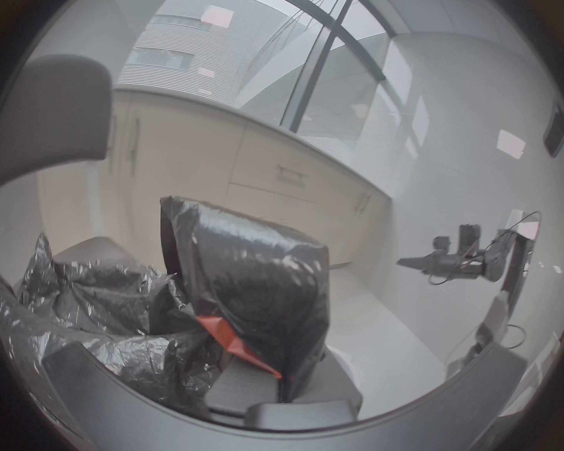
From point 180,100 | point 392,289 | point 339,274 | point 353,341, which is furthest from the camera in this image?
point 339,274

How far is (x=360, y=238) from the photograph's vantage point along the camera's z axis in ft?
3.914

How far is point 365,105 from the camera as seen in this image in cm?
116.8

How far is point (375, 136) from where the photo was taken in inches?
47.52

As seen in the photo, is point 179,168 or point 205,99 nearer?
point 205,99

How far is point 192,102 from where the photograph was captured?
327 millimetres

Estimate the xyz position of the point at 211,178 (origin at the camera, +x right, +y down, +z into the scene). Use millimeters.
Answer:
(-239, -163, 472)

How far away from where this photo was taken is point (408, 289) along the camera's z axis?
2.961 ft

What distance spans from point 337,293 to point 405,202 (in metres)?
0.893

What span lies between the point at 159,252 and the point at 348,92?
70.32 inches

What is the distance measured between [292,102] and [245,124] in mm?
734

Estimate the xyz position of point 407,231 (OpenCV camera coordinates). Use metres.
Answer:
(0.973, 0.038, 0.967)

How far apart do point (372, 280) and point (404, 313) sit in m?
0.390

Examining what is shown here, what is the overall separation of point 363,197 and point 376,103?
1222mm

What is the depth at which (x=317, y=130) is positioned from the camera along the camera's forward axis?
105.8cm

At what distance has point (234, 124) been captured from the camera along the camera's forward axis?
41.6cm

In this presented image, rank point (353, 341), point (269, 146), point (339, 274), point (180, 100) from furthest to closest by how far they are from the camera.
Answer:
point (339, 274)
point (353, 341)
point (269, 146)
point (180, 100)

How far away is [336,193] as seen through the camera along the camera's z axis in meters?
0.780

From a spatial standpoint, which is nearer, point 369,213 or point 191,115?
point 191,115

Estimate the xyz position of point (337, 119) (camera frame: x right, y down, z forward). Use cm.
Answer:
(47.6, -92.7, 110.2)

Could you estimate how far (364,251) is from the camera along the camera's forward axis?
1270 mm

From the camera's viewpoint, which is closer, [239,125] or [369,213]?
[239,125]

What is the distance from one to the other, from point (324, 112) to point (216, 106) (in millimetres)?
1011
